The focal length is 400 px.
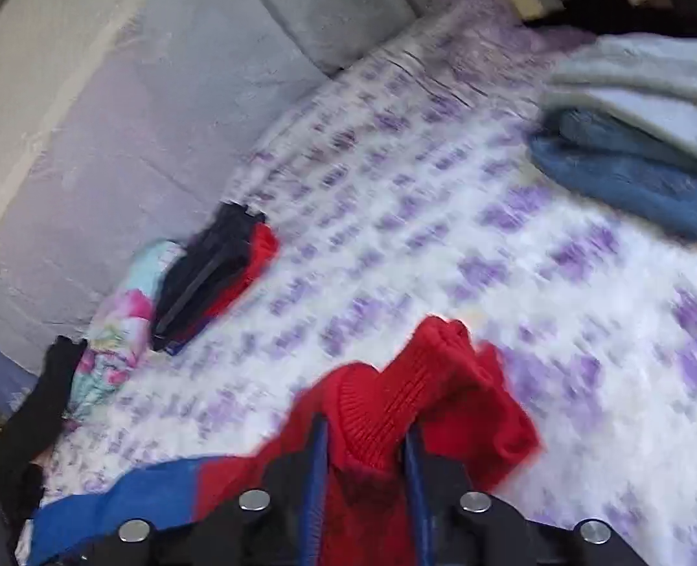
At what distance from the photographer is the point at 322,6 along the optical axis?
28.61 inches

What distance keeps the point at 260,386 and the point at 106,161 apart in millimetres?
914

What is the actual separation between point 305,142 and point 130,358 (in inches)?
22.46

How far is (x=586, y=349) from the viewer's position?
15.2 cm

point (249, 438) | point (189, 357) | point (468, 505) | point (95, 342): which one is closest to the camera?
point (468, 505)

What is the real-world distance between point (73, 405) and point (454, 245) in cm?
95.9

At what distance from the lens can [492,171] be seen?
0.359 meters

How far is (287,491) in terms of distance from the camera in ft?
0.256

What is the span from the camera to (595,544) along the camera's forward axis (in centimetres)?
5.3

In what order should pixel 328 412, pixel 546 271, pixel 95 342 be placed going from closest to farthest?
pixel 328 412
pixel 546 271
pixel 95 342

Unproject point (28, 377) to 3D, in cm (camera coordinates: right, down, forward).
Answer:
(-132.5, 34.1, 121.4)

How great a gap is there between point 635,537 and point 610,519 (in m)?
0.012

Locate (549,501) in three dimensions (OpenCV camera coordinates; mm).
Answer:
(76, 81, 120)

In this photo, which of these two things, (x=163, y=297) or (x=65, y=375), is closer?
(x=163, y=297)

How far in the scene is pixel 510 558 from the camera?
0.053 m

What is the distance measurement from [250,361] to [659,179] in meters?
0.383

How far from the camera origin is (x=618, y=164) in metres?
0.210

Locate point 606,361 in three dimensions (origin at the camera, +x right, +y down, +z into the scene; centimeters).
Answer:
(10.9, 3.1, 14.1)

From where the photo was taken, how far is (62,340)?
2.549ft

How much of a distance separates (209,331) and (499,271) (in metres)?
0.454

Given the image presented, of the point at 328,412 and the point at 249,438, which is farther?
the point at 249,438

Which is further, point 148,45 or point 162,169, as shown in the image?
point 162,169

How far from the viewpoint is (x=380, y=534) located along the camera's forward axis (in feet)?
0.372
